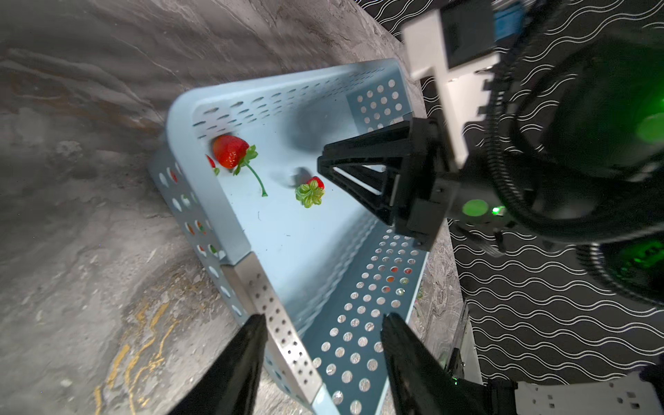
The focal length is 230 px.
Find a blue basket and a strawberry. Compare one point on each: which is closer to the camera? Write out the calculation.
Blue basket: pixel (310, 265), depth ~ 24.2 cm
Strawberry: pixel (233, 153), depth ~ 17.7 cm
Comparison: 17.7 < 24.2
Closer to the camera: strawberry
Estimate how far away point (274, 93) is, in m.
0.138
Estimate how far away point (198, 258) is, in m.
0.160
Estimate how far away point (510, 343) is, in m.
0.687
